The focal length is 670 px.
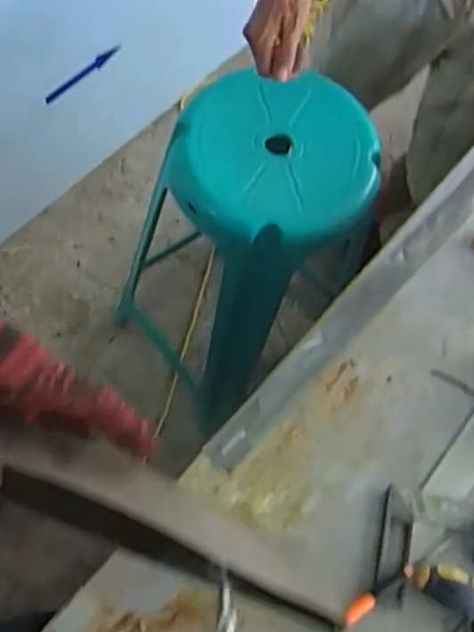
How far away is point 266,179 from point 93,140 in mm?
811

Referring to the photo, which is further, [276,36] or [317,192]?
[317,192]

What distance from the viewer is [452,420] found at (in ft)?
2.429

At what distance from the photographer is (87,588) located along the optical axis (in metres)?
0.615

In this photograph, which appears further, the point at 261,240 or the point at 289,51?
the point at 261,240

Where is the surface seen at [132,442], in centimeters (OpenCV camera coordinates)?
(-5.7, 6.8, 35.6)

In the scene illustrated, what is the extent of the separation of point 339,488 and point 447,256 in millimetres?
310

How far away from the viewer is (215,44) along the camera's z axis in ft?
5.667

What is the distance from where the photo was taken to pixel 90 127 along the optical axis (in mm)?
1558

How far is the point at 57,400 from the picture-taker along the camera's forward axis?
335mm

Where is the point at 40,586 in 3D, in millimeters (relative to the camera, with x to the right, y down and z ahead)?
(-367, 503, 1222)

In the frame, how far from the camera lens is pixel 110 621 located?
0.610 metres

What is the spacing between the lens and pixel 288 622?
2.083 feet

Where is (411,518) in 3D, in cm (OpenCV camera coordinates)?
(16.7, 19.7, 67.1)

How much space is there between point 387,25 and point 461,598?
2.704 feet

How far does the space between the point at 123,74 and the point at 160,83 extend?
132mm

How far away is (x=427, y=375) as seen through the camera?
2.484 feet

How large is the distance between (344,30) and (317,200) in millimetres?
386

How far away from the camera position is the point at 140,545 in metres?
0.336

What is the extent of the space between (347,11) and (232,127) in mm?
339
